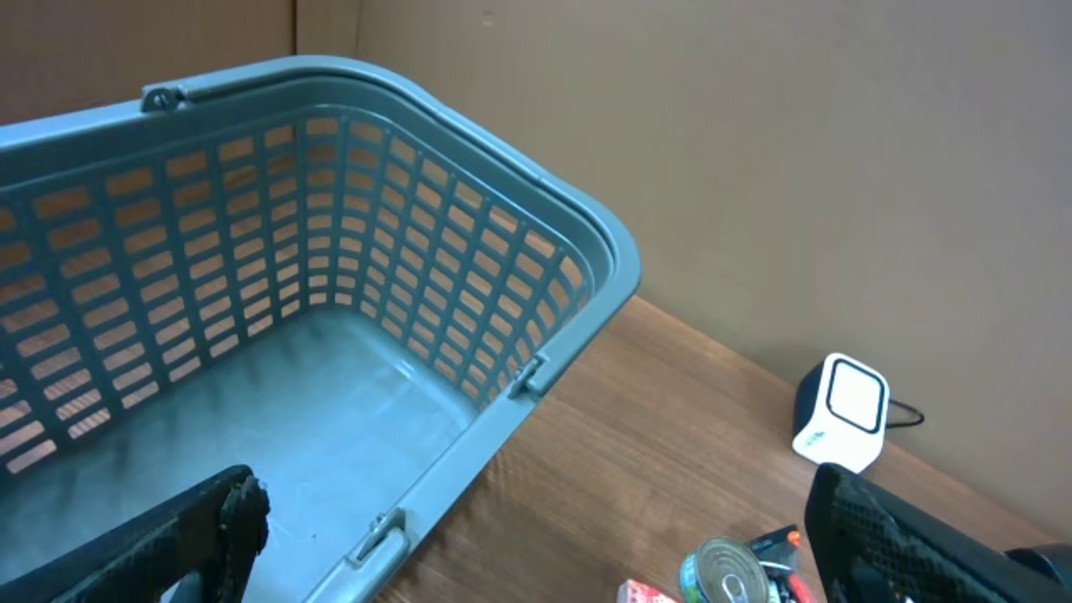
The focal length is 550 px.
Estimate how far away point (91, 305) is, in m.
0.348
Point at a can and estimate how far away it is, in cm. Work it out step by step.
Location: (724, 577)
Opposite edges: (680, 569), (762, 569)
Size in the image = 762 − 680 = 82 px
Actual size ≈ 7.7 cm
Distance from the camera = focal length × actual size ÷ size in the image = 550 × 7.7 ÷ 82 = 51.6 cm
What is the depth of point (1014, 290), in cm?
59.6
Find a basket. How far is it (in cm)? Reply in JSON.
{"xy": [314, 285], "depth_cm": 52.8}
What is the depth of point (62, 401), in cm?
36.7
